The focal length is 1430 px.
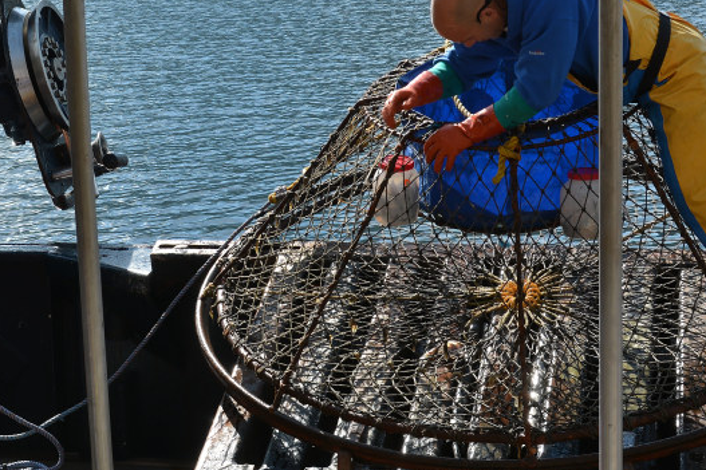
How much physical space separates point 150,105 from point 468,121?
1349cm

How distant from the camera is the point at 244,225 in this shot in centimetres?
534

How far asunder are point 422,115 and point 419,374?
93cm

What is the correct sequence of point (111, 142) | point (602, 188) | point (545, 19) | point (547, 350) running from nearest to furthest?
point (602, 188) < point (545, 19) < point (547, 350) < point (111, 142)

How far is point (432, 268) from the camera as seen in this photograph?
5.64 meters

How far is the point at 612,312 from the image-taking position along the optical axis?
7.55ft

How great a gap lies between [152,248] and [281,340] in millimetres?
949

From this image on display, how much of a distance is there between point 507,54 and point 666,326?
4.11 ft

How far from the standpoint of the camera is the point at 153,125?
54.3ft

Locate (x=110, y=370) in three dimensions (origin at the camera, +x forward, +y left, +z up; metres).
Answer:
(5.88, 1.00, -0.56)

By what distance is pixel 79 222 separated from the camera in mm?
2356

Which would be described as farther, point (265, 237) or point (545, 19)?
point (265, 237)

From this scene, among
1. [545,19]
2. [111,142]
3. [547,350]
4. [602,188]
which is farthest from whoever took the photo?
[111,142]

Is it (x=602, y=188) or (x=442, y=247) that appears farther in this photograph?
(x=442, y=247)

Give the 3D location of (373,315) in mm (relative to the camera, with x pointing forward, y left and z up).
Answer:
(5359, -73, -299)

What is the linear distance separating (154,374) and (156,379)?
0.02 meters

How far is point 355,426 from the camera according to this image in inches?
185

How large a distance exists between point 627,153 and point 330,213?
1254 mm

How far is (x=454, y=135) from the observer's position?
14.3 feet

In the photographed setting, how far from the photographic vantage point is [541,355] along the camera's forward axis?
16.4 feet

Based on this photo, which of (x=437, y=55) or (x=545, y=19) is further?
(x=437, y=55)

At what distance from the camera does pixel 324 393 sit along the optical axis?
4.92m

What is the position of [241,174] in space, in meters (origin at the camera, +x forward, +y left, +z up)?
(14.62, 1.14, 0.62)
